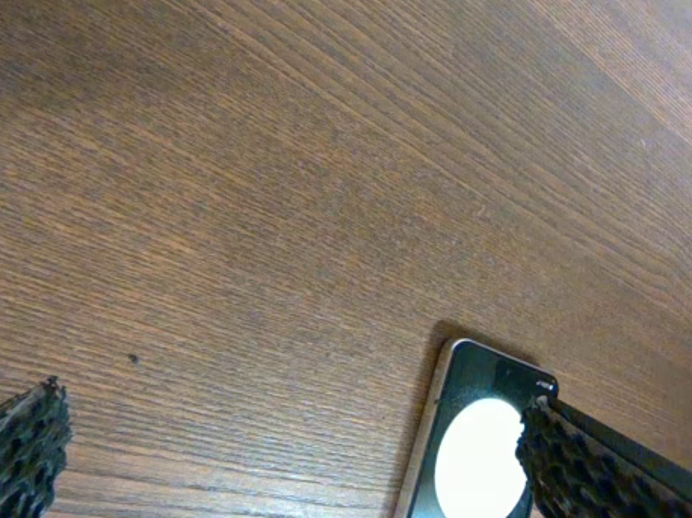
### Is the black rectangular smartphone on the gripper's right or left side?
From what I can see, right.

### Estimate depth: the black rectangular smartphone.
Close to 0.214 meters.

